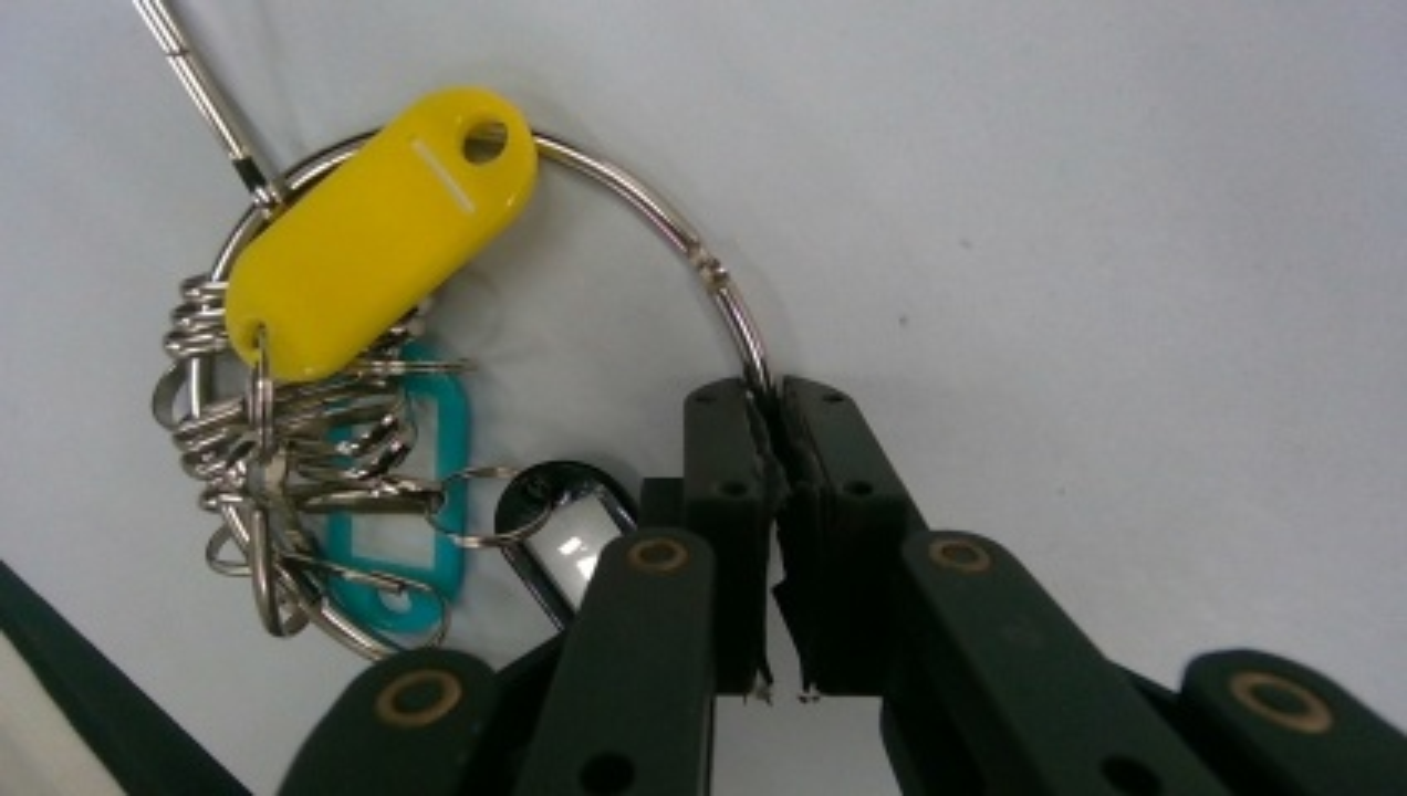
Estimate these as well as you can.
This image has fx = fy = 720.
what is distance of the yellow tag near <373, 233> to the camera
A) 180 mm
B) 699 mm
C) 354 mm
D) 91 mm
D
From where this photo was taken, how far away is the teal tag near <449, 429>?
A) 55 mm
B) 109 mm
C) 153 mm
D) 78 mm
B
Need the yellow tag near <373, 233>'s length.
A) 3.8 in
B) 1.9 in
B
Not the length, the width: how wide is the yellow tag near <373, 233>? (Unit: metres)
0.020 m
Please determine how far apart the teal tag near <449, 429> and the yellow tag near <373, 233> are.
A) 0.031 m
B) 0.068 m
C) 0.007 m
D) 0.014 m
A
